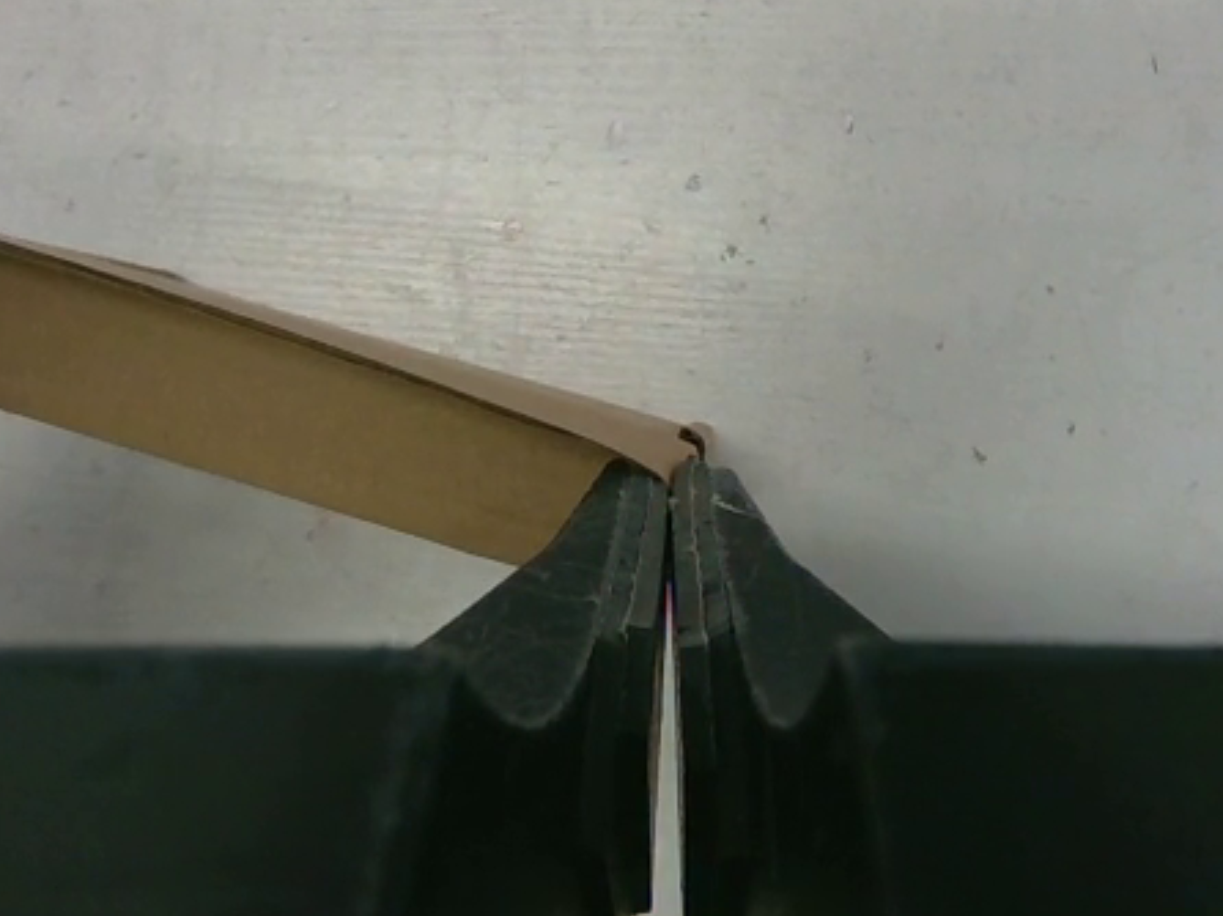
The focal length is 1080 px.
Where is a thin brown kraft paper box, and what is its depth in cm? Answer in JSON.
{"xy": [475, 459], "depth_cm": 15.6}
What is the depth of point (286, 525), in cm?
24.0
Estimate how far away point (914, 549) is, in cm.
23.5
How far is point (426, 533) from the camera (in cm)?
15.8
